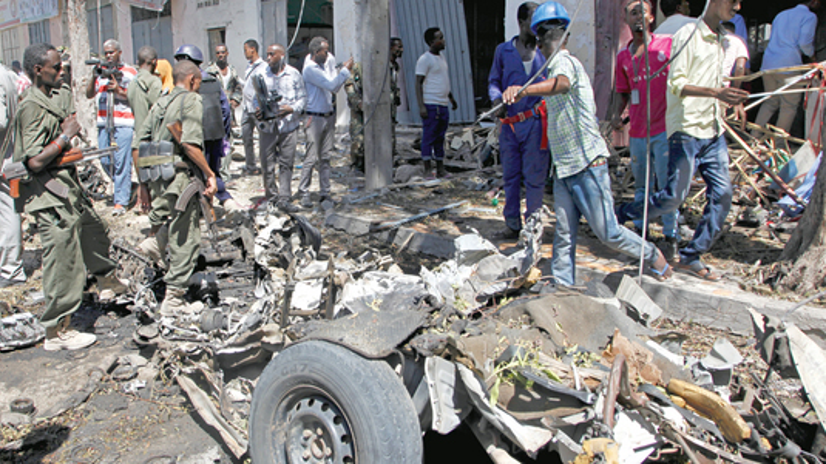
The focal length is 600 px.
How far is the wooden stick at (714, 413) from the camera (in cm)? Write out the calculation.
Opposite edges: (674, 378), (747, 438)
Physical size ≈ 31.0 cm
Size in pixels = √((747 - 674)² + (438 - 378)²) = 94 px
Distance from the camera = focal length · physical size / size in pixels = 600 · 31.0 / 94 = 197.9 cm
